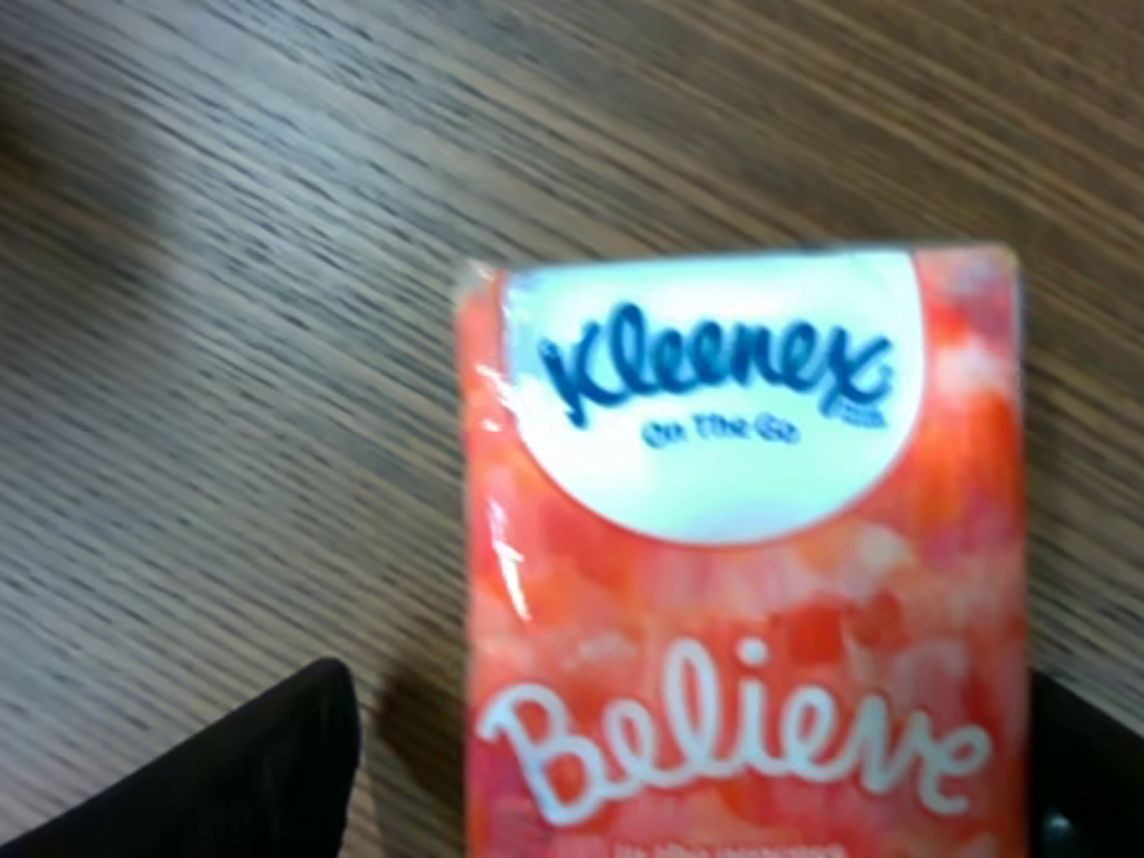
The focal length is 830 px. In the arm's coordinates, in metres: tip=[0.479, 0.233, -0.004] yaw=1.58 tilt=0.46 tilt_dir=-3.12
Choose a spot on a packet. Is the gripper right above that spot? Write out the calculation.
Packet: pixel (749, 671)
Going straight down, the gripper lands at: (669, 701)
Offset right in the image ≈ 0.007 m
Offset up in the image ≈ 0.010 m
Image right, in the arm's axes = (cos(yaw), sin(yaw)) = (cos(1.58), sin(1.58)) = (-0.009, 1.000)
Image up, in the arm's axes = (-sin(yaw), cos(yaw)) = (-1.000, -0.009)
Move = offset right × image right + offset up × image up = 0.007 × (-0.009, 1.000) + 0.010 × (-1.000, -0.009) = (-0.010, 0.007) m
Goal = tip + move = (0.479, 0.233) + (-0.010, 0.007) = (0.469, 0.240) m
Length of the move = √((-0.010)² + 0.007²) = 0.012 m
Lined up (within 0.02 m)? 0.012 < 0.02, so yes
